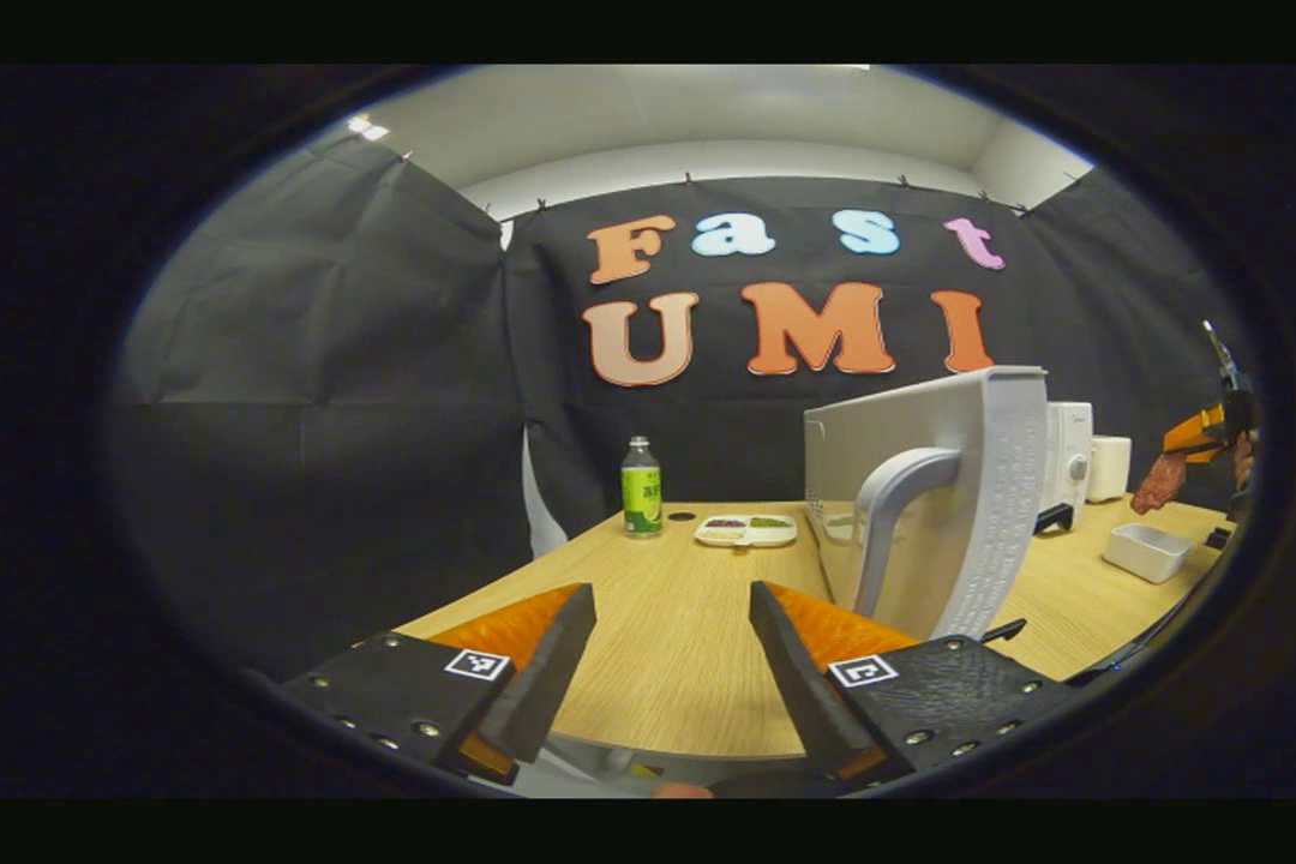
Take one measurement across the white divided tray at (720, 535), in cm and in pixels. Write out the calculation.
Physical size ~ 17.4 cm
Edge pixels: (696, 530), (797, 530)
Size in pixels = 797 - 696 = 101 px
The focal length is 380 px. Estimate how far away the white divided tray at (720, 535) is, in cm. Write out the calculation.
Depth = focal length * physical size / size in pixels = 380 * 17.4 / 101 = 65.5 cm
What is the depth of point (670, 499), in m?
0.95
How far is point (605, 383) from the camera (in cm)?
98.8
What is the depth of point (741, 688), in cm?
22.1
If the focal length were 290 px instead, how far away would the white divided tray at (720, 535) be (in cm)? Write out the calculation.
Depth = focal length * physical size / size in pixels = 290 * 17.4 / 101 = 50.0 cm
